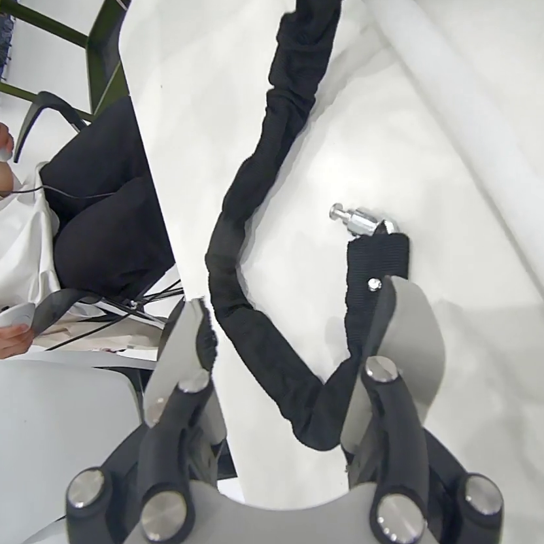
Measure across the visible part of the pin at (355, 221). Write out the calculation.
Physical size ≈ 4.3 cm
Endpoints: (328, 215), (396, 232)
Size in pixels = √((396 - 328)² + (232 - 215)²) = 70 px
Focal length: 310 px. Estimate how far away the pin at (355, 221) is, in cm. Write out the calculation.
Depth = focal length × physical size / size in pixels = 310 × 4.3 / 70 = 19.0 cm
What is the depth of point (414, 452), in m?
0.066
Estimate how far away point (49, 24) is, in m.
0.824
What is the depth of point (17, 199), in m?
0.657
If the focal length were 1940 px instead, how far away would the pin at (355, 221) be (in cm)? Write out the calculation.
Depth = focal length × physical size / size in pixels = 1940 × 4.3 / 70 = 119.2 cm
